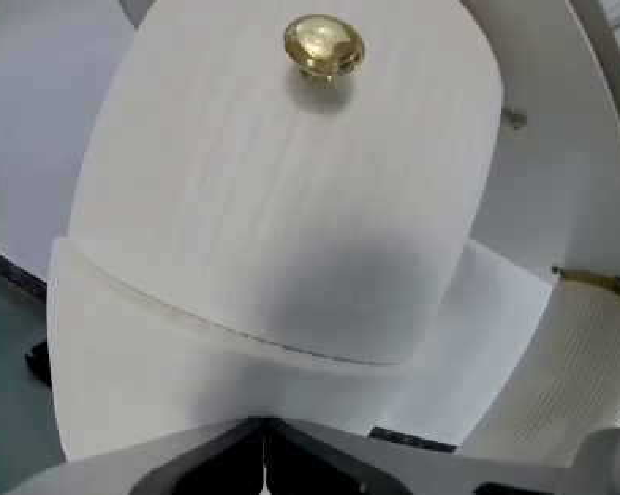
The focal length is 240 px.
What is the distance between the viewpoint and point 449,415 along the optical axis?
2.309ft

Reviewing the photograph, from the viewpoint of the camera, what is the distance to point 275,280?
0.091 meters

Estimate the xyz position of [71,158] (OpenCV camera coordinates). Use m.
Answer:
(-0.776, -0.360, 0.574)

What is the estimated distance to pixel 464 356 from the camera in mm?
712

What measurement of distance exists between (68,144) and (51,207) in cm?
23.7

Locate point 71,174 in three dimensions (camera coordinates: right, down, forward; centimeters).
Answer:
(-77.6, -30.1, 57.5)

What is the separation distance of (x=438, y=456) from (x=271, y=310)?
0.268 ft

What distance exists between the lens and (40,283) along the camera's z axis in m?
0.559

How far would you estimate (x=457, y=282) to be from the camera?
0.698 m

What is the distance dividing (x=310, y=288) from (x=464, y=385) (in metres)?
0.950

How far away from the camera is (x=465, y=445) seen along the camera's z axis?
1.649ft

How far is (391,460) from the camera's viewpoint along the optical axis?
0.187 feet

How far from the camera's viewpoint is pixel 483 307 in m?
0.707

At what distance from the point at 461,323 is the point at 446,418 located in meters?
0.372

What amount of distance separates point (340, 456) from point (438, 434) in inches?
40.30

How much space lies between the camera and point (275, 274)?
0.091 m

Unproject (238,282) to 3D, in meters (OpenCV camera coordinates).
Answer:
(-0.028, 0.013, 0.088)
